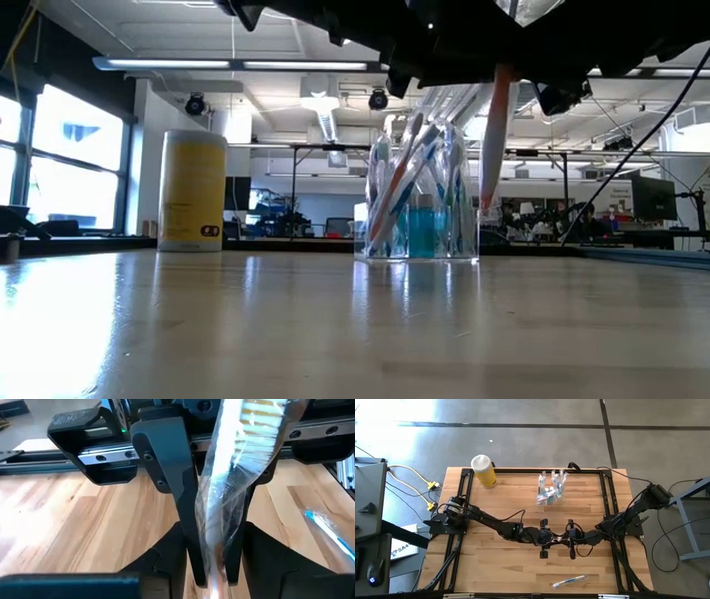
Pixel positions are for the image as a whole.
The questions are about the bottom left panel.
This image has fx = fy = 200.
### Tell me the distance from the camera to the wrapped pink handle at pixel column 212, row 564.
8.0 centimetres

